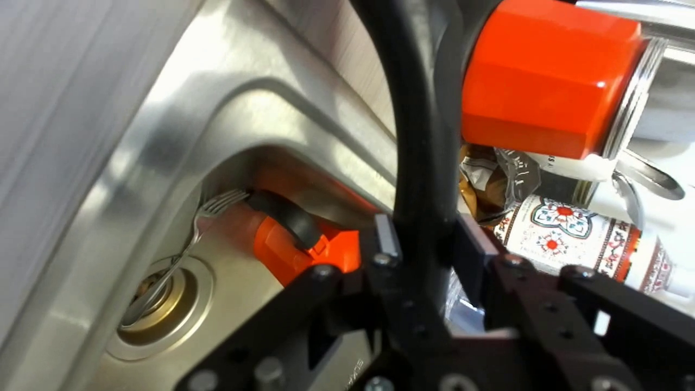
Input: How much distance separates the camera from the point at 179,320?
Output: about 43.6 cm
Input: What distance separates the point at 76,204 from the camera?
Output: about 12.2 cm
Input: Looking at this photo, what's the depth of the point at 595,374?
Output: about 7.5 cm
